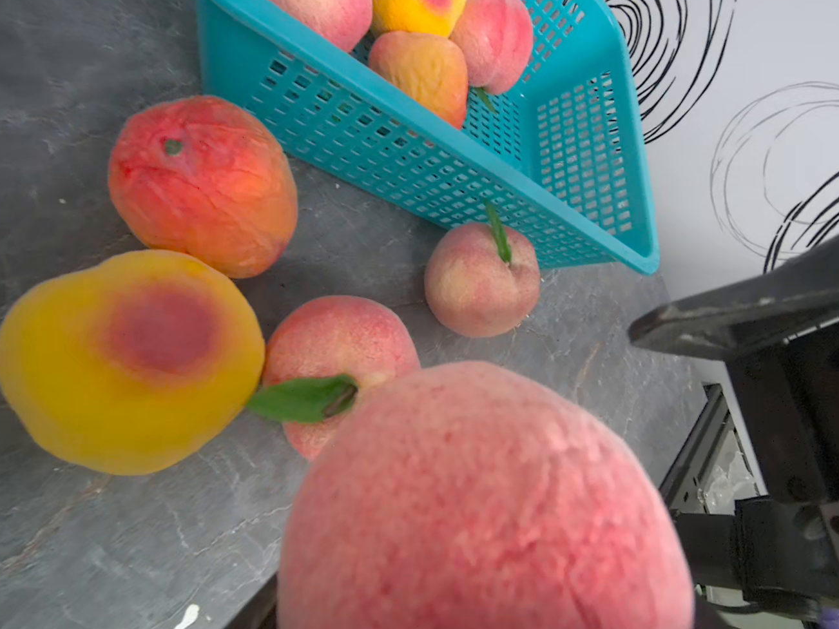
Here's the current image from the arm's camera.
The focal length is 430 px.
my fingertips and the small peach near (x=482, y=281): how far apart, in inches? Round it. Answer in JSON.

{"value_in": 7}

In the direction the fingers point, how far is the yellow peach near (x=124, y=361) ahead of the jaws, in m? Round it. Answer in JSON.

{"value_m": 0.05}

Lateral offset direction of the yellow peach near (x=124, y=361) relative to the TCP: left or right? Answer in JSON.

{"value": "left"}

